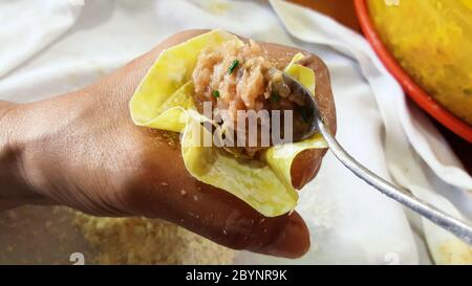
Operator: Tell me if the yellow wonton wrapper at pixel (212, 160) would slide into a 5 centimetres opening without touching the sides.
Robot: No.
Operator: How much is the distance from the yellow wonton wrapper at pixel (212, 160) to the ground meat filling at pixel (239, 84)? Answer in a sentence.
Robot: The distance separating the yellow wonton wrapper at pixel (212, 160) and the ground meat filling at pixel (239, 84) is roughly 3.9 centimetres.
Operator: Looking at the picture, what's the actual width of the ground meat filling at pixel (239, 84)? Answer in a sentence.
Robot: The estimated width of the ground meat filling at pixel (239, 84) is 5.1 centimetres.
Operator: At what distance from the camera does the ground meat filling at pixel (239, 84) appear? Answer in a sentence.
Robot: The camera sees the ground meat filling at pixel (239, 84) at a depth of 39.7 centimetres.
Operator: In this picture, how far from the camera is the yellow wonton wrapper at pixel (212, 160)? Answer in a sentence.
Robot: From the lens, the yellow wonton wrapper at pixel (212, 160) is about 41.2 centimetres away.
